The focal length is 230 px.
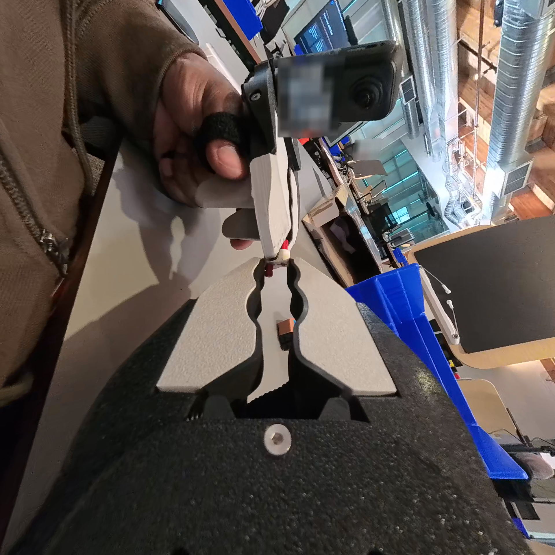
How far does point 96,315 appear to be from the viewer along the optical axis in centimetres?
12.8

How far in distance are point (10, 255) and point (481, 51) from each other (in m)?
5.661

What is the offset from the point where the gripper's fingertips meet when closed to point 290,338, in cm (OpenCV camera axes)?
(1.4, 7.4, 10.4)

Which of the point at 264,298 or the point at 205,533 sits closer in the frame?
the point at 205,533

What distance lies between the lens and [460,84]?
471.5cm

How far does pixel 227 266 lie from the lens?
237mm

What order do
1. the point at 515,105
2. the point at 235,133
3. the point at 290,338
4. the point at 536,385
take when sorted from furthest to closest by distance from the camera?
the point at 536,385 > the point at 515,105 > the point at 290,338 > the point at 235,133

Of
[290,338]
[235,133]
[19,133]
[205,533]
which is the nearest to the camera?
[205,533]

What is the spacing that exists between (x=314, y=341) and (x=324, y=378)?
1.4 cm

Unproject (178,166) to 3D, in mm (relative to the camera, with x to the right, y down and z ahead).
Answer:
(-79, -88, 185)

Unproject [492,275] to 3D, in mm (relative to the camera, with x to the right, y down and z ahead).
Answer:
(532, -5, 578)

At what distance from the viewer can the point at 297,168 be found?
0.670 ft

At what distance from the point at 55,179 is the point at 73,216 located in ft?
0.095

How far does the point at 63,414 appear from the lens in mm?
103

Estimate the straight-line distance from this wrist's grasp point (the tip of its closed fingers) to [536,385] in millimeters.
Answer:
7644

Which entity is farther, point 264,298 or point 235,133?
point 264,298

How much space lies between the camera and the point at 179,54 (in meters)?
0.161

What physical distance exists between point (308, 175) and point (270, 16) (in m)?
4.401

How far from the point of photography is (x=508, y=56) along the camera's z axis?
2.371 metres

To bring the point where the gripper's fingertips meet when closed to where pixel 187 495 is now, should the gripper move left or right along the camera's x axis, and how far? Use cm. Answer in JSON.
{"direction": "left", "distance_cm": 1.6}

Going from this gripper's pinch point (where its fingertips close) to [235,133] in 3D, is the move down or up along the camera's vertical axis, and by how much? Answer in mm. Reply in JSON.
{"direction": "up", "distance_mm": 78}

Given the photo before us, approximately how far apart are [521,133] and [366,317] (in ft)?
15.128

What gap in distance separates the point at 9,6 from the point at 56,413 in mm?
153

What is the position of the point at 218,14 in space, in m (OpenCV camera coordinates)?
(-0.336, -1.499, 1.325)

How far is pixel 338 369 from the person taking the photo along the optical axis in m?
0.069

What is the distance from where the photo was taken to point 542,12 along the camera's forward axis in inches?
73.65
